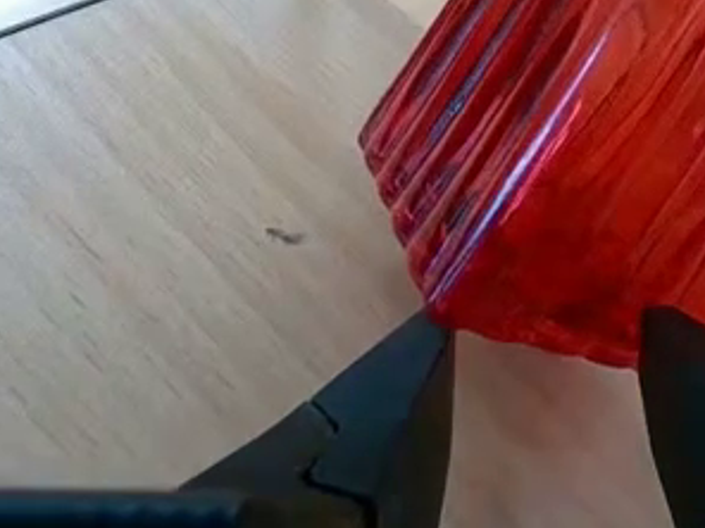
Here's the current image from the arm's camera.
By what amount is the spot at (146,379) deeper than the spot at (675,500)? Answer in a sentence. Compared with the spot at (675,500), the spot at (146,379) is farther from the lens by 3 cm.
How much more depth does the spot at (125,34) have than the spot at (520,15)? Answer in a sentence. The distance from the camera to the spot at (125,34) exceeds that to the spot at (520,15) by 5 cm.
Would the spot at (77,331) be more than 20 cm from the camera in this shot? no
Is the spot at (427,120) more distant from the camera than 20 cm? no
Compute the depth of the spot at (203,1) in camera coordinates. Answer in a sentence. The camera's distance to the spot at (203,1) comes out to 17 cm.
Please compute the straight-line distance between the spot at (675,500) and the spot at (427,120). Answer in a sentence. The spot at (427,120) lies at a distance from the spot at (675,500) of about 7 cm.
